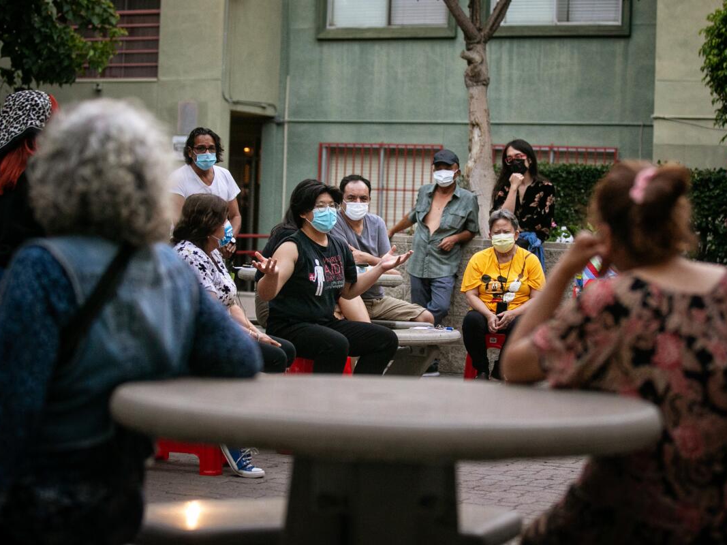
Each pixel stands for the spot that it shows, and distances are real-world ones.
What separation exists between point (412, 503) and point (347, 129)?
17.3 meters

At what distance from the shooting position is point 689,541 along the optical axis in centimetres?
287

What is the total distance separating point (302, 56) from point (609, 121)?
17.7 feet

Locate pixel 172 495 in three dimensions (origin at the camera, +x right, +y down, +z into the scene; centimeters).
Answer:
(-97, 113, 591)

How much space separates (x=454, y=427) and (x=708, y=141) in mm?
16295

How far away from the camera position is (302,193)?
299 inches

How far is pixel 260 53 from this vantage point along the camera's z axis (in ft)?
65.5

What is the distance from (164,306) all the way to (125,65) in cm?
1783

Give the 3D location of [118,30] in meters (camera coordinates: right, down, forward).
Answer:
(-3.64, -3.60, 17.41)

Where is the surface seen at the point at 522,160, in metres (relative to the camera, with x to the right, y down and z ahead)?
(1.41, -0.99, 10.35)

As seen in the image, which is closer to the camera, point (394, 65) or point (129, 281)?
point (129, 281)

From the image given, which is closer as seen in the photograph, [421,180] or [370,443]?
[370,443]

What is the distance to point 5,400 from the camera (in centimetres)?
262

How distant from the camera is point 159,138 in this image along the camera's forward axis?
2.97 m

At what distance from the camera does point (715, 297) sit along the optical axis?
9.69 ft

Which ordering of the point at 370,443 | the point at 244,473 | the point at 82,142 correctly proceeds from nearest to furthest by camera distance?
the point at 370,443 → the point at 82,142 → the point at 244,473

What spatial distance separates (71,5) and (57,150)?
576 inches

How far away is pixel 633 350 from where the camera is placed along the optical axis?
2.94 metres

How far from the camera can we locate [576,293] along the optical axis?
31.9 feet

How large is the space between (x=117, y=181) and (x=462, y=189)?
8145 millimetres

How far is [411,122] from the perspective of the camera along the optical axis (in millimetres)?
19653

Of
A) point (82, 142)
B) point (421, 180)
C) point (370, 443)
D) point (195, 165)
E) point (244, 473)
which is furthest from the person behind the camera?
point (421, 180)
